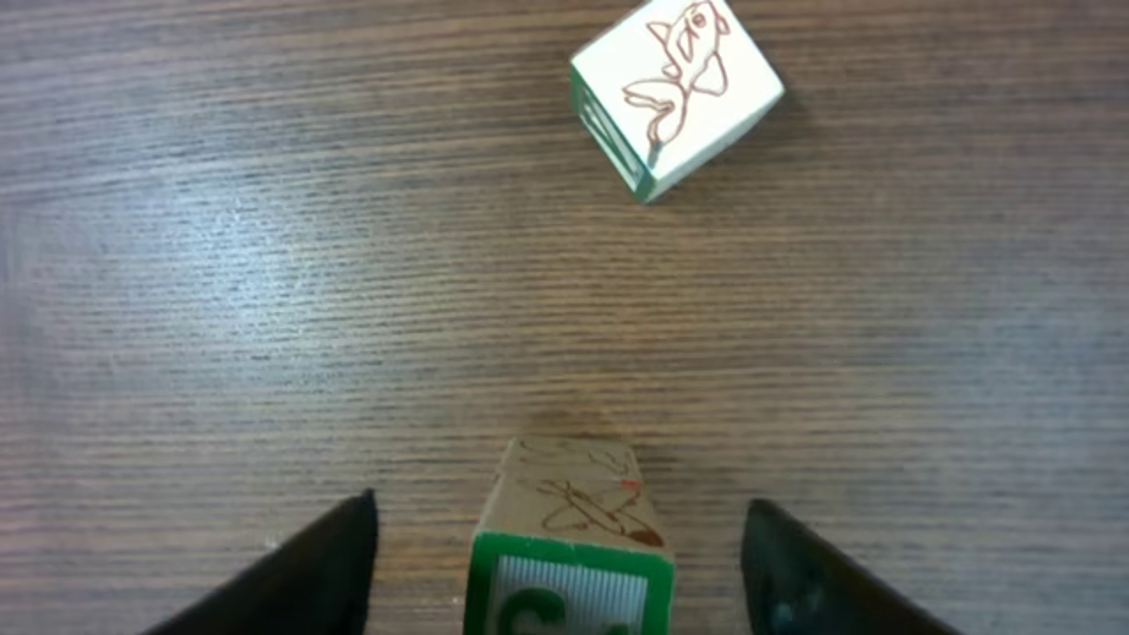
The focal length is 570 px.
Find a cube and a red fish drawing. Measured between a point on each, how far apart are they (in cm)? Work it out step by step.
Cube: at (570, 575), depth: about 8.4 cm
Red fish drawing: at (692, 36), depth: about 10.9 cm
Difference in the image plane: about 9.5 cm
Depth difference = 10.9 - 8.4 = 2.5 cm
Total distance = sqrt(difference in the image plane^2 + depth difference^2) = sqrt(9.5^2 + 2.5^2) = 9.8 cm
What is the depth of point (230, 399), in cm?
14.8
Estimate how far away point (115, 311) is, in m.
0.149
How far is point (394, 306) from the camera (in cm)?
14.5
